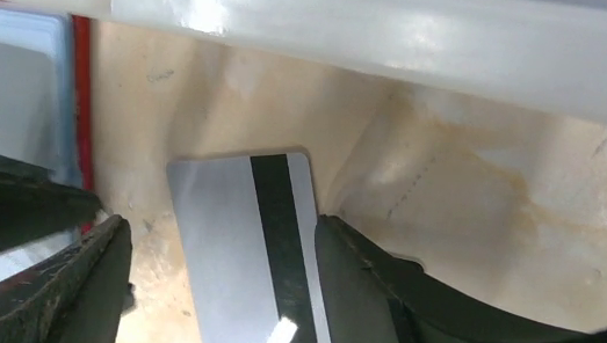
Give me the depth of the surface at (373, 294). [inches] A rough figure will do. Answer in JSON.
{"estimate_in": 4}
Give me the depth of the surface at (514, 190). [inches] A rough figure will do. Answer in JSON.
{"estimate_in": 5}
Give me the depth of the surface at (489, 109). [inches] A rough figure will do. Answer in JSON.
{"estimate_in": 5}
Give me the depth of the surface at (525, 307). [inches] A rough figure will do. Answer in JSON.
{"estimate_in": 5}
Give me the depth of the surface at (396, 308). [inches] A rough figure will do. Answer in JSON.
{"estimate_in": 3}
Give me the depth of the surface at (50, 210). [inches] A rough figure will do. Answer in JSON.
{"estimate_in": 7}
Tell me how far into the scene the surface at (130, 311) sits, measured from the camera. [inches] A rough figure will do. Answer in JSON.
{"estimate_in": 8}
